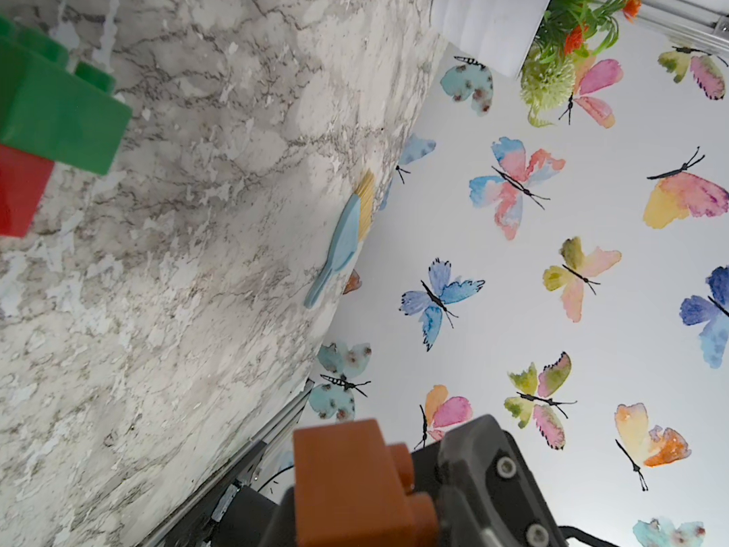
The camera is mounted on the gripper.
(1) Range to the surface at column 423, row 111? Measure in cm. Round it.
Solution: 76 centimetres
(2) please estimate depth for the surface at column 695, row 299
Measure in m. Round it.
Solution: 0.66 metres
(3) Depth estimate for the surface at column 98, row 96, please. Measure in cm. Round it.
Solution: 11 centimetres
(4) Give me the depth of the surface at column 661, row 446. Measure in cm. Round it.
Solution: 66 centimetres
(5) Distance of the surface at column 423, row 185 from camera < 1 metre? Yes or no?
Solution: yes
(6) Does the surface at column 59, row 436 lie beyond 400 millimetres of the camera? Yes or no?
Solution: no
